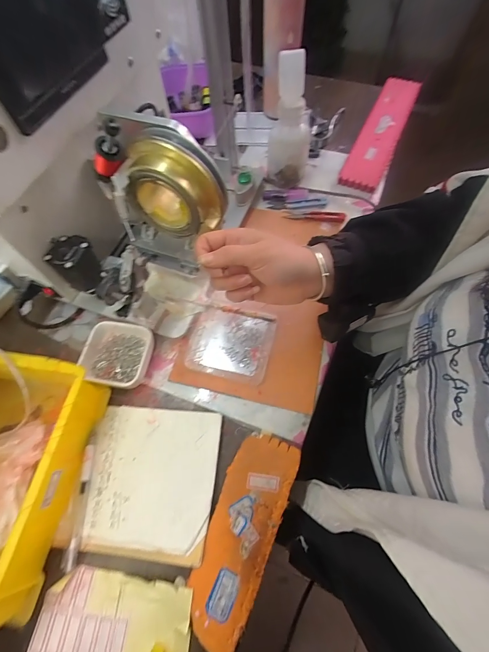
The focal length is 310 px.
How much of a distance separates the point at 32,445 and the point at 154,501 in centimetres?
14.8

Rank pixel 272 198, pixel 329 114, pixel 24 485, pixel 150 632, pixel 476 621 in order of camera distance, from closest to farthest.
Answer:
1. pixel 476 621
2. pixel 150 632
3. pixel 24 485
4. pixel 272 198
5. pixel 329 114

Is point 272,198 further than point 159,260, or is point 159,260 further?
point 272,198

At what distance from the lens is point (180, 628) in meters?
0.286

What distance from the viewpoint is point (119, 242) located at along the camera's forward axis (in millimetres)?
458

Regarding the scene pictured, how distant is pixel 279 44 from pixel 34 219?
50.2 centimetres

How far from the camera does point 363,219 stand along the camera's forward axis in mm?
347

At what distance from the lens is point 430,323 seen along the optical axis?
0.925 ft

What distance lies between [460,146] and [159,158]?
2103 mm

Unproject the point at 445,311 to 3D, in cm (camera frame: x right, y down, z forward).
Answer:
(17.7, -1.2, 27.1)

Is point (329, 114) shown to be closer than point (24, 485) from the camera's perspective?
No

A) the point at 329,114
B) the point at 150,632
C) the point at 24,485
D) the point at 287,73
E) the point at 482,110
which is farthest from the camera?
the point at 482,110

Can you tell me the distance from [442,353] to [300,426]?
17.7cm

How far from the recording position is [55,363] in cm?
33.7

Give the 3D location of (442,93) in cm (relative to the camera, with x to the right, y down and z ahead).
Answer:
(100.5, -118.2, 155.8)

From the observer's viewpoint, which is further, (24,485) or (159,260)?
(159,260)

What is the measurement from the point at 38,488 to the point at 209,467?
16.4 centimetres

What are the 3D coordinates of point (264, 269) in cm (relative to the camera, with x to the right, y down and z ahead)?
(1.9, -5.5, 29.6)

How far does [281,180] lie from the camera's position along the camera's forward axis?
534 millimetres

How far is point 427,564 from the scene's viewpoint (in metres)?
0.168

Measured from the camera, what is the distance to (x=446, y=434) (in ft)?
0.777

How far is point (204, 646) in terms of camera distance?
0.932ft

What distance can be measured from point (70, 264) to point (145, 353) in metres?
0.137
